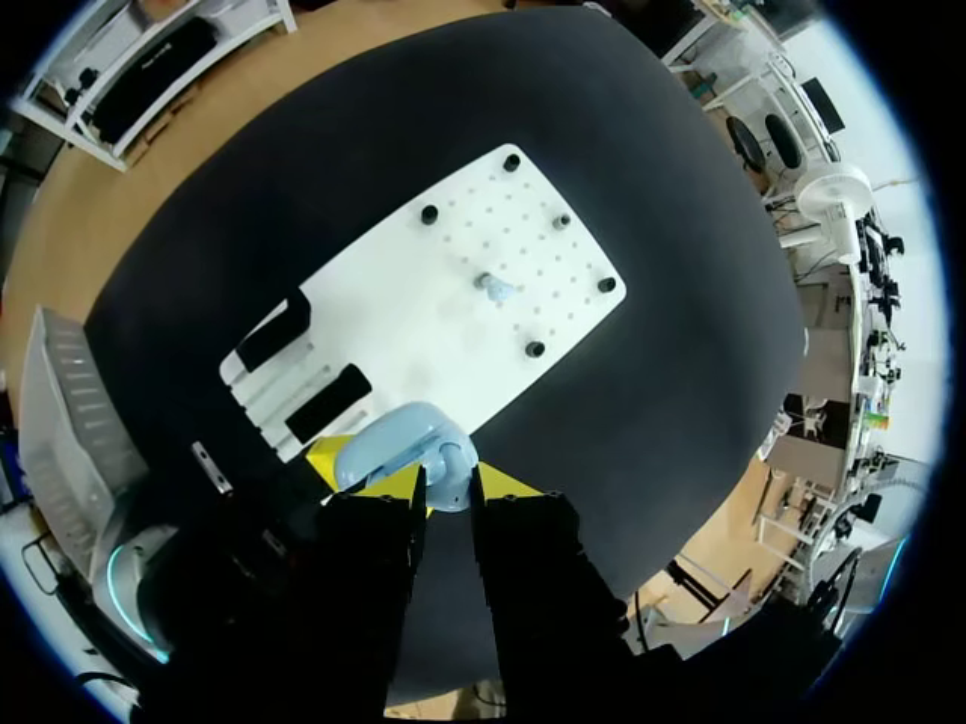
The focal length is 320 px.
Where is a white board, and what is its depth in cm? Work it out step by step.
Pixel: (400, 309)
Opposite edges: (354, 241), (491, 416)
Apparent size = √((491 − 354)² + (416 − 241)²) = 222 px
Actual size ≈ 15.9 cm
Distance from the camera = focal length × actual size / apparent size = 320 × 15.9 / 222 = 22.9 cm
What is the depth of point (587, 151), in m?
0.24
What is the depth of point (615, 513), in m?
0.26
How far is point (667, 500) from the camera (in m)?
0.27
